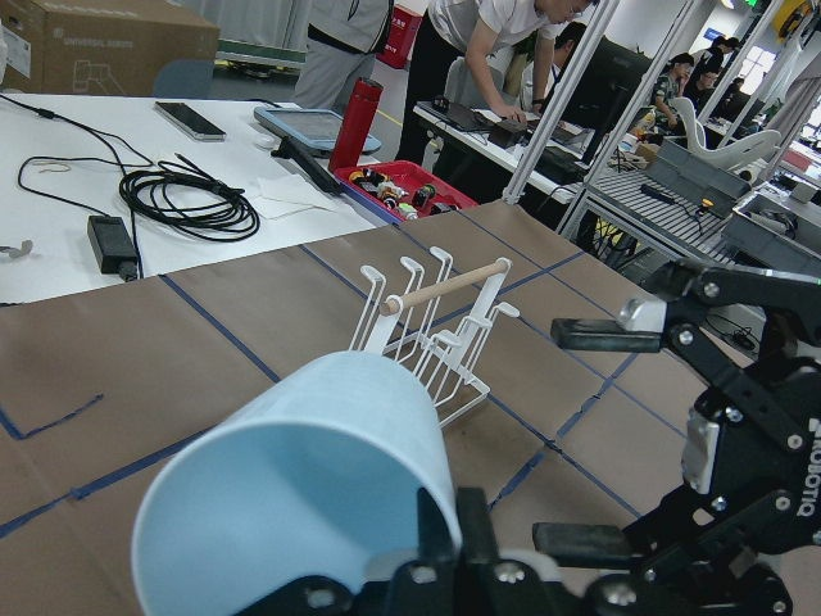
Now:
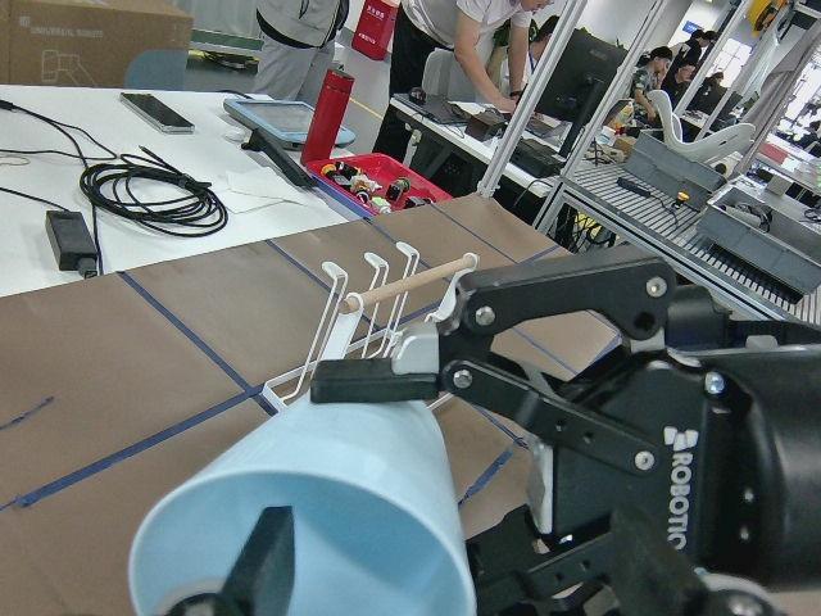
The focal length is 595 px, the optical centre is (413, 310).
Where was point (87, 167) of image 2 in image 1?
[126, 174]
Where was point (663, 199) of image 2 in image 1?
[687, 206]
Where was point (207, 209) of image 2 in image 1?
[240, 215]
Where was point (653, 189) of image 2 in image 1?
[677, 196]
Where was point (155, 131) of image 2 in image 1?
[189, 139]
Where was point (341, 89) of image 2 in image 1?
[370, 97]
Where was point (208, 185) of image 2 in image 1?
[241, 191]
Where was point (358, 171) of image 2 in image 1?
[385, 178]
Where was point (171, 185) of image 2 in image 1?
[205, 191]
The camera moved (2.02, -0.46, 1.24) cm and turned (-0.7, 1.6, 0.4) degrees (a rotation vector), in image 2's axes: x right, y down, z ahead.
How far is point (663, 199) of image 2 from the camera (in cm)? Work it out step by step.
Same point in image 1: (687, 206)
Lens distortion: small
Without the rotation = (687, 206) rotated by (0.7, -1.6, -0.4) degrees = (667, 198)
Shift in x = 667 − 663 = 4 px, too small to triangulate
Depth by eye ≈ 220.8 cm
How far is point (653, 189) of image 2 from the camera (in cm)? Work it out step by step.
Same point in image 1: (677, 196)
Lens distortion: small
Without the rotation = (677, 196) rotated by (0.7, -1.6, -0.4) degrees = (657, 188)
Shift in x = 657 − 653 = 4 px, too small to triangulate
Depth by eye ≈ 226.9 cm
